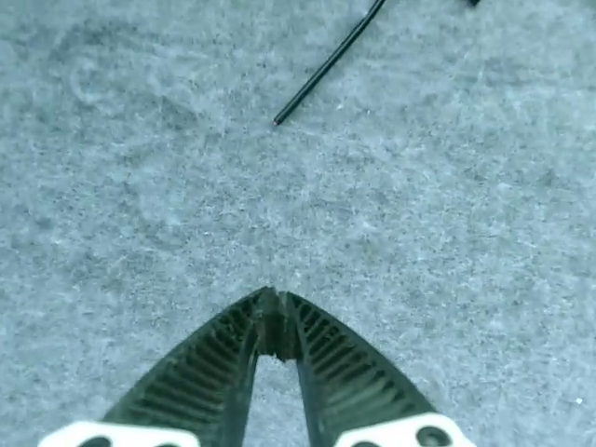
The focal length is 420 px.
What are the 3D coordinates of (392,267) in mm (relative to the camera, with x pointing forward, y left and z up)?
(174, -34, -18)

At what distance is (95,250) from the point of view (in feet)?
0.563

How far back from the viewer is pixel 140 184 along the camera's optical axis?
17.4cm

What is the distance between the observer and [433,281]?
174mm

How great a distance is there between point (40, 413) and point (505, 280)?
0.641 feet

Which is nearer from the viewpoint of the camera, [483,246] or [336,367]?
[336,367]

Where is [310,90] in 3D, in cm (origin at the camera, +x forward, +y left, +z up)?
(17.8, 0.0, 5.6)

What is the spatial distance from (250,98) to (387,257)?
0.290 ft

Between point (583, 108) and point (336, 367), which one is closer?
point (336, 367)

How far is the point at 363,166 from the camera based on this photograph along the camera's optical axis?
17.6 cm

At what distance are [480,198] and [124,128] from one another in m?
0.152

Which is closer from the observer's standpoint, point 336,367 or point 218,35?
point 336,367

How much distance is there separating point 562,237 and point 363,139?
0.303 ft

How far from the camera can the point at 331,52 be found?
180mm

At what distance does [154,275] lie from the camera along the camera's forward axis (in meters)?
0.171

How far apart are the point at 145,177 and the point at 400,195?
0.106 meters

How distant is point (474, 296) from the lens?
0.571 feet

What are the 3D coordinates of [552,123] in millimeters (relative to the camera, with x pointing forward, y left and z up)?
(179, -103, 43)

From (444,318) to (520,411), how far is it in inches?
1.90

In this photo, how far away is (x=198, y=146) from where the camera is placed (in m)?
0.176

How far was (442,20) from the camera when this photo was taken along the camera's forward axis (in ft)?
0.596
